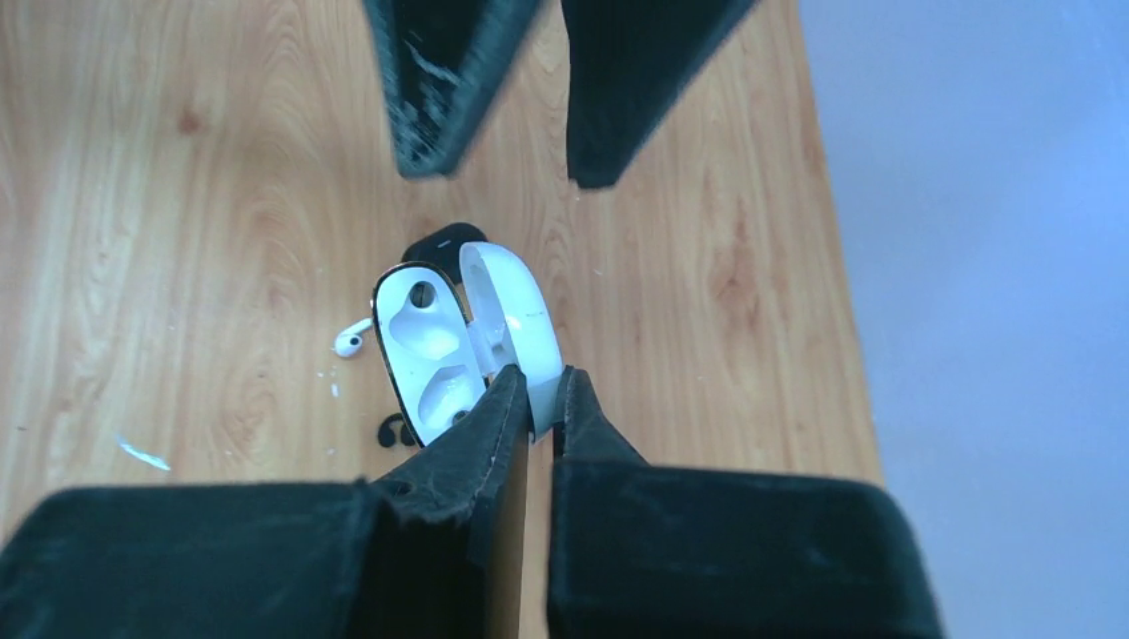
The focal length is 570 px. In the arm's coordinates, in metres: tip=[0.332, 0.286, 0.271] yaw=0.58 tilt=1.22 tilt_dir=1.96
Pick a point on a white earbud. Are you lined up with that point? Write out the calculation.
White earbud: pixel (346, 345)
Spot straight below the gripper: (376, 447)
Offset right in the picture ≈ -0.024 m
Offset up in the picture ≈ 0.064 m
Picture right, in the arm's axes = (cos(yaw), sin(yaw)) = (cos(0.58), sin(0.58)) = (0.836, 0.548)
Picture up, in the arm's axes = (-sin(yaw), cos(yaw)) = (-0.548, 0.836)
Move = offset right · picture right + offset up · picture up = -0.024 · (0.836, 0.548) + 0.064 · (-0.548, 0.836) = (-0.055, 0.040) m
Target = tip + move = (0.332, 0.286) + (-0.055, 0.040) = (0.277, 0.326) m
Distance to move = √((-0.055)² + 0.040²) = 0.068 m
Lined up (within 0.02 m)? 0.068 ≥ 0.02, so no
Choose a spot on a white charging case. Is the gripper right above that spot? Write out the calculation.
White charging case: pixel (449, 349)
Spot straight below the gripper: (376, 447)
Offset right in the picture ≈ -0.021 m (as if seen from straight overhead; perspective puts the point's pixel right of the landing spot)
Offset up in the picture ≈ 0.009 m
Picture right, in the arm's axes = (cos(yaw), sin(yaw)) = (cos(0.58), sin(0.58)) = (0.836, 0.548)
Picture up, in the arm's axes = (-sin(yaw), cos(yaw)) = (-0.548, 0.836)
Move = offset right · picture right + offset up · picture up = -0.021 · (0.836, 0.548) + 0.009 · (-0.548, 0.836) = (-0.022, -0.004) m
Target = tip + move = (0.332, 0.286) + (-0.022, -0.004) = (0.310, 0.282) m
Distance to move = √((-0.022)² + (-0.004)²) = 0.022 m
Lined up (within 0.02 m)? 0.022 ≥ 0.02, so no
